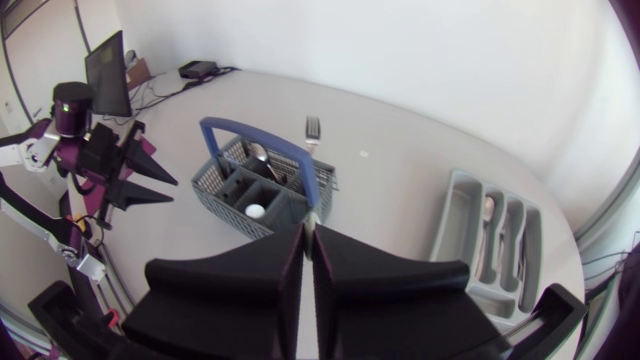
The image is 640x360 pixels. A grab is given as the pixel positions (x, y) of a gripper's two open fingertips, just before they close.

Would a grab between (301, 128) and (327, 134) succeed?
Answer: Yes

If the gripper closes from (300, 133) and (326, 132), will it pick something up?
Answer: Yes

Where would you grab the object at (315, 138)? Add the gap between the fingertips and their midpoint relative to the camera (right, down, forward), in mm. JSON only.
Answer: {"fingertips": [[302, 136], [324, 135]], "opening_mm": 44, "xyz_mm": [5, -64, 441]}

